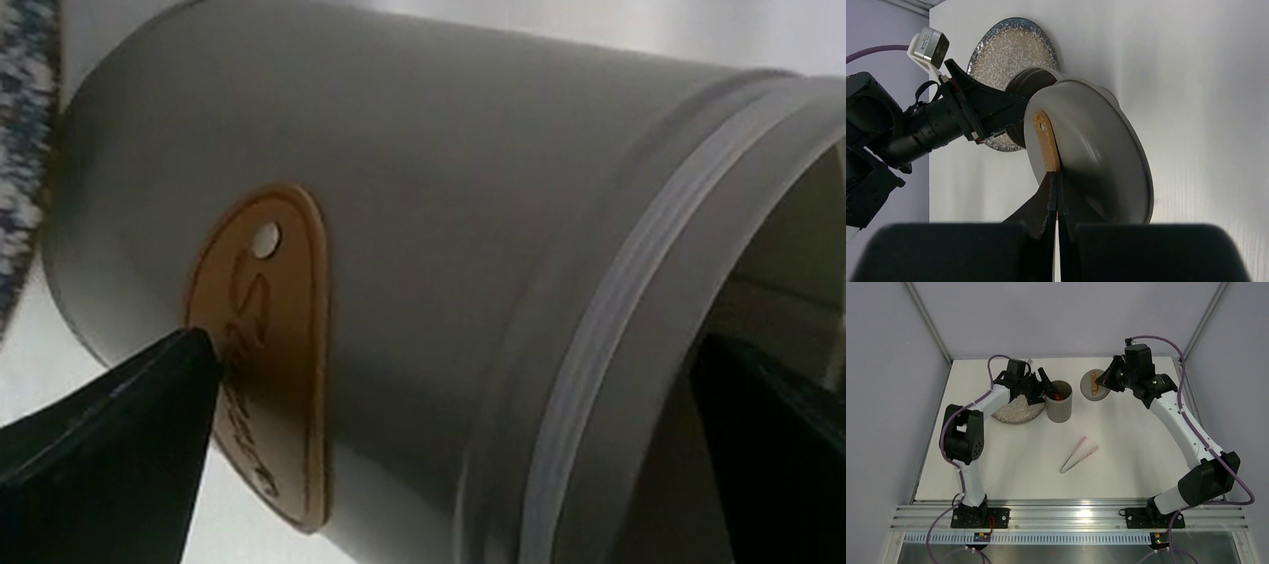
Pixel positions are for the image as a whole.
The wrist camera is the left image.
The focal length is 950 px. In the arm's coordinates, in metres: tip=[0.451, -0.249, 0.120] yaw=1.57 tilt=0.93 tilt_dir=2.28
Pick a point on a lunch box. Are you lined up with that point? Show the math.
Lunch box: at (419, 247)
Spot straight below the gripper: (138, 210)
Error right in the image ≈ -0.015 m, after correcting for the viewing angle (in raw pixels, the point is right of the landing spot)
Error up in the image ≈ 0.023 m, after correcting for the viewing angle (in raw pixels, the point is below the landing spot)
Image right, in the arm's axes = (cos(yaw), sin(yaw)) = (cos(1.57), sin(1.57)) = (0.001, 1.000)
Image up, in the arm's axes = (-sin(yaw), cos(yaw)) = (-1.000, 0.001)
Move = error right × image right + error up × image up = -0.015 × (0.001, 1.000) + 0.023 × (-1.000, 0.001) = (-0.023, -0.015) m
New position = tip + move = (0.451, -0.249) + (-0.023, -0.015) = (0.428, -0.264) m
Length of the move = √((-0.023)² + (-0.015)²) = 0.027 m
Lined up (within 0.02 m)? 0.027 ≥ 0.02, so no
